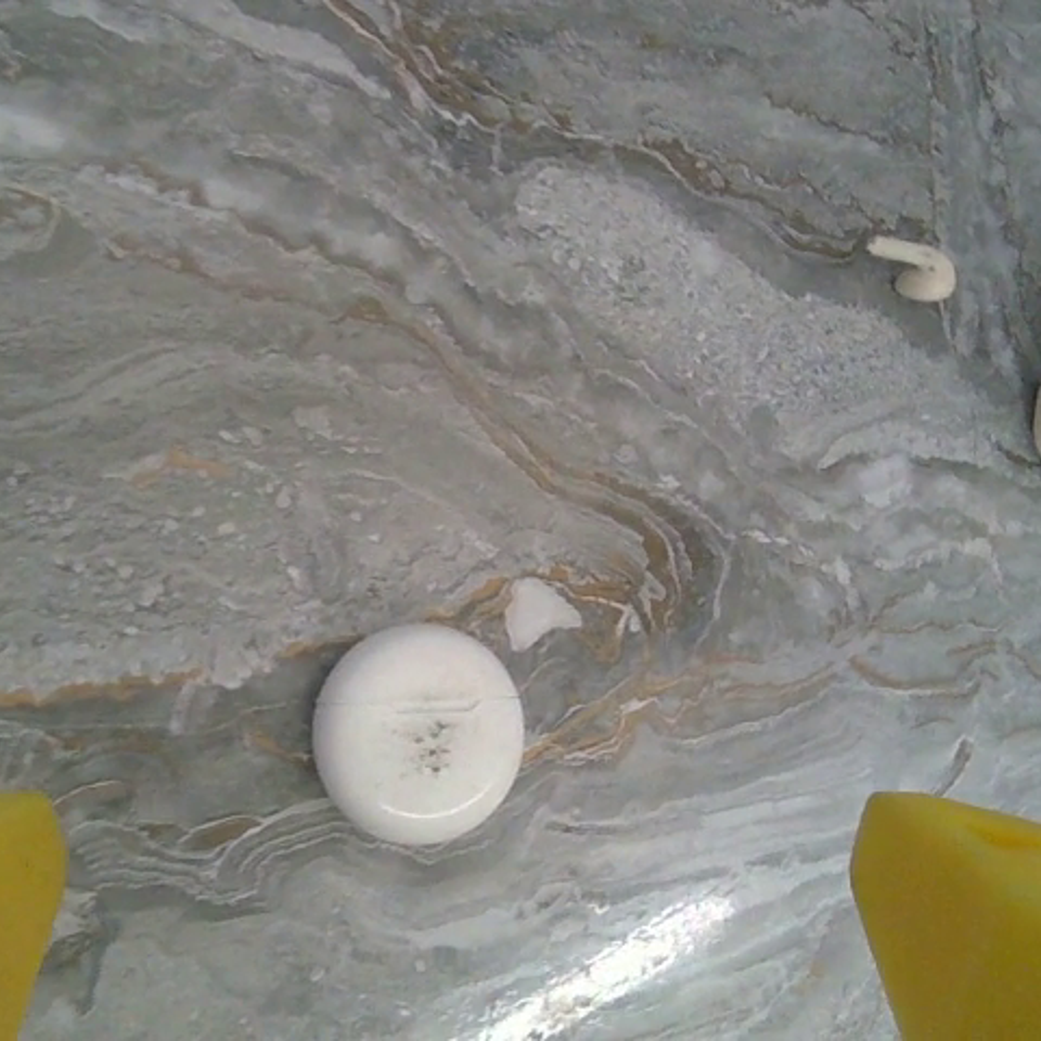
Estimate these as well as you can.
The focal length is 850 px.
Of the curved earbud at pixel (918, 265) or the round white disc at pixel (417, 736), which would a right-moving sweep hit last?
the curved earbud

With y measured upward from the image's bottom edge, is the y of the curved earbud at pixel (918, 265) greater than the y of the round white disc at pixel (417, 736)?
yes

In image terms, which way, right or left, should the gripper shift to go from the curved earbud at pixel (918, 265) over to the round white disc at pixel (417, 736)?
left

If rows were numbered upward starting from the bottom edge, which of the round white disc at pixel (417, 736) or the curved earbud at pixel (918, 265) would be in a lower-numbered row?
the round white disc

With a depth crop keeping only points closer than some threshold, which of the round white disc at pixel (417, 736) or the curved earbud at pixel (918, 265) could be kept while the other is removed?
the round white disc

